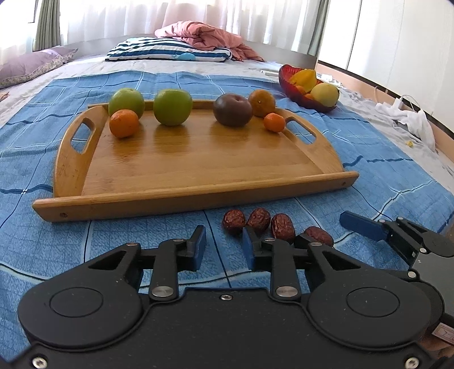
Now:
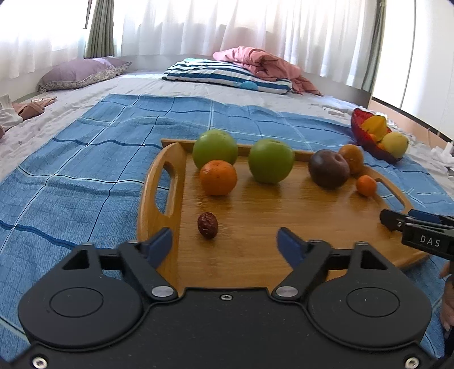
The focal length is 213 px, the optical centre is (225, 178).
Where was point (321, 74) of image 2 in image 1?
[264, 42]
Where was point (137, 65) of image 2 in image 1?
[83, 51]
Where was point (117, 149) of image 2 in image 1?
[55, 120]
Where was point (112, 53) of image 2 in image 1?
[59, 43]
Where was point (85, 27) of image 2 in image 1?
[33, 22]
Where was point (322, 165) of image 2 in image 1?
[224, 106]
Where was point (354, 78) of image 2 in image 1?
[299, 44]
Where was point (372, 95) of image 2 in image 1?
[318, 59]
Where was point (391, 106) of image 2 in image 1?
[337, 68]
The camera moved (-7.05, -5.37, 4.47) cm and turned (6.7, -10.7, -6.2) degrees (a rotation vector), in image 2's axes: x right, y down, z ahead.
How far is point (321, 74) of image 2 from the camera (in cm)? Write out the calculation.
In image 1: (264, 42)
Lens distortion: too large to triangulate
Depth by eye ≈ 148.6 cm
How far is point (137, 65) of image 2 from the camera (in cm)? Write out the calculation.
In image 1: (83, 51)
Lens distortion: too large to triangulate
Depth by eye ≈ 138.2 cm
